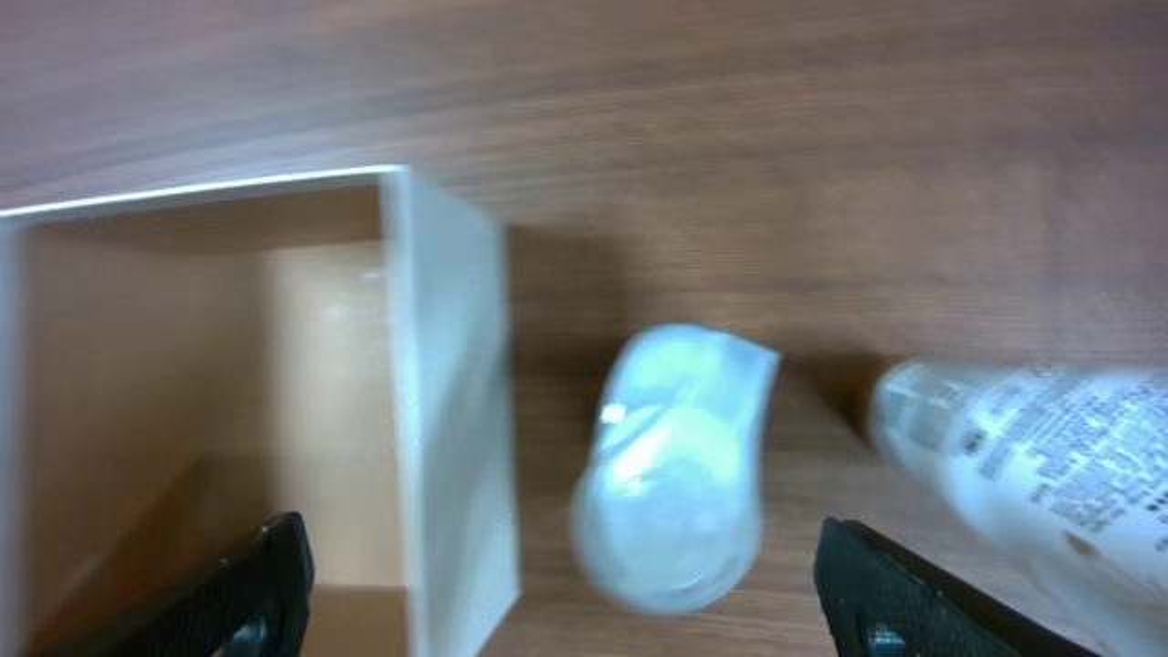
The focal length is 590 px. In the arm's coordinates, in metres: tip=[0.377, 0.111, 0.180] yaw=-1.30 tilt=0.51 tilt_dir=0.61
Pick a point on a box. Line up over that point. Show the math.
Box: at (252, 329)
Where the gripper would land: (654, 421)
Offset right in the picture: about -0.217 m
Offset up in the picture: about 0.045 m
Picture right, in the arm's axes = (cos(yaw), sin(yaw)) = (cos(-1.30), sin(-1.30)) = (0.267, -0.964)
Picture up, in the arm's axes = (-sin(yaw), cos(yaw)) = (0.964, 0.267)
Move = offset right * picture right + offset up * picture up = -0.217 * (0.267, -0.964) + 0.045 * (0.964, 0.267) = (-0.015, 0.221) m
Target = tip + move = (0.377, 0.111) + (-0.015, 0.221) = (0.362, 0.332) m
Distance to move = sqrt((-0.015)^2 + 0.221^2) = 0.222 m
Already lined up (within 0.02 m)? 0.222 >= 0.02, so no
